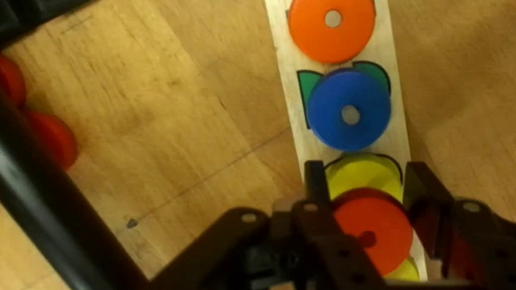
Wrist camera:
After a horizontal flip (left swapped with right), which half of the image would the blue disc at (346, 87) be in, left or right? left
If you push the blue disc at (346, 87) toward the centre of the photo, on which side of it are you, left or right? right
